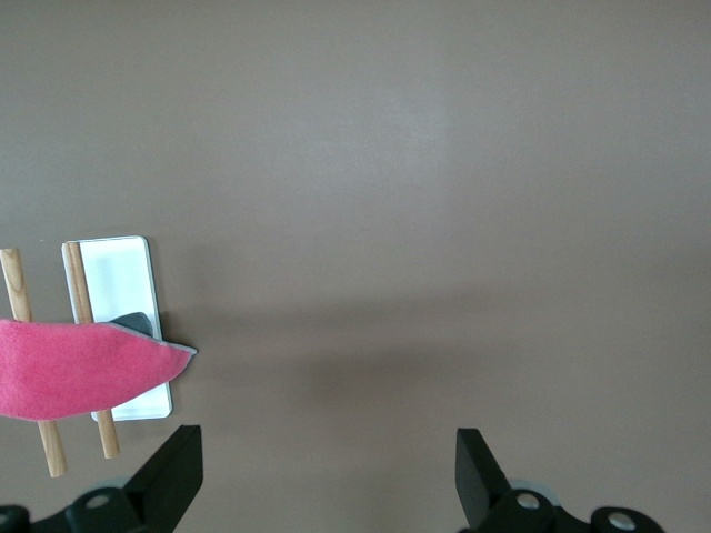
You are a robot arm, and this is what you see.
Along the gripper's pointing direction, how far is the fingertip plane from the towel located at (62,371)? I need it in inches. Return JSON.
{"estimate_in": 10.0}
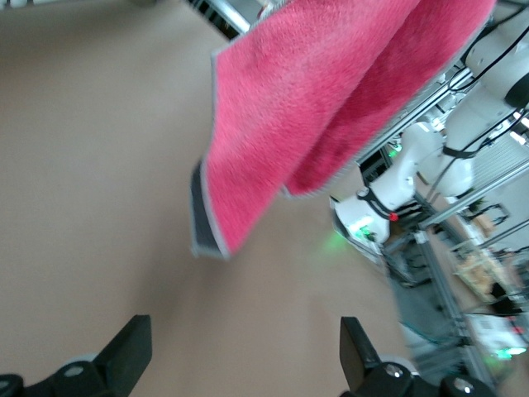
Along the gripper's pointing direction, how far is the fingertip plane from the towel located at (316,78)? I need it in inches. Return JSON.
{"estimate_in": 4.0}
